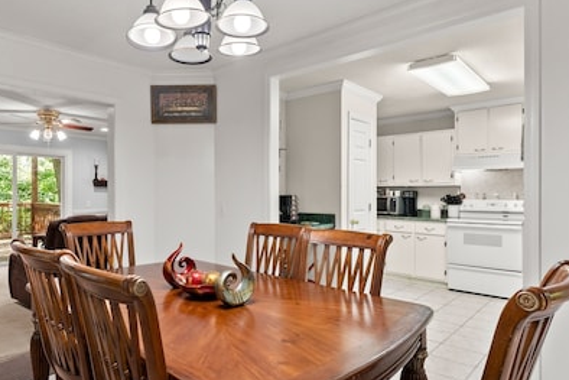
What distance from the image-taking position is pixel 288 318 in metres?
1.48

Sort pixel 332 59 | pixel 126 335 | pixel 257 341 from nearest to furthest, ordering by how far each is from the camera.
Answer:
1. pixel 126 335
2. pixel 257 341
3. pixel 332 59

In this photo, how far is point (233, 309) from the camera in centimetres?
156

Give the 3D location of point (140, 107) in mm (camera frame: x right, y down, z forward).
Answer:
(-1343, -765, 3637)

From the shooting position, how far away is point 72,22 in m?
2.58

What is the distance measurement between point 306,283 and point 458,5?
1.81m

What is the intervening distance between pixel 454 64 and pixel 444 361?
241 centimetres

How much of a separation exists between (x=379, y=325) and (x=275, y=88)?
247cm

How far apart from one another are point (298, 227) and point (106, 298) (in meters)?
1.46

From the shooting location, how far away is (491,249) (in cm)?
508

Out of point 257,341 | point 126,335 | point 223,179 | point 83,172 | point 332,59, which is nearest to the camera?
point 126,335

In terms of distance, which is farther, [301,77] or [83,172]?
[83,172]

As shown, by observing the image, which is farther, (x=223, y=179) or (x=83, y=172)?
(x=83, y=172)

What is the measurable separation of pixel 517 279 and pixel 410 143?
7.18 feet

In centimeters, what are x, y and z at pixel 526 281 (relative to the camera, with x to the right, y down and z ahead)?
(123, 47, 237)

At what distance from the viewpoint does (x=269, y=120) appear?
135 inches

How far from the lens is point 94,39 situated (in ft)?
9.49

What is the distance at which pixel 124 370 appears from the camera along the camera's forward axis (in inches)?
40.4

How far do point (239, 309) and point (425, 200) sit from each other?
5317mm

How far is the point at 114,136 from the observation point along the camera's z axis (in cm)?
345

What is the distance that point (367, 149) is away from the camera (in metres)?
5.12

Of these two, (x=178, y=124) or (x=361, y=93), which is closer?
(x=178, y=124)

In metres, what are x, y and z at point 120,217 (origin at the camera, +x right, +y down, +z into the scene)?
(-1.45, 0.24, 3.44)
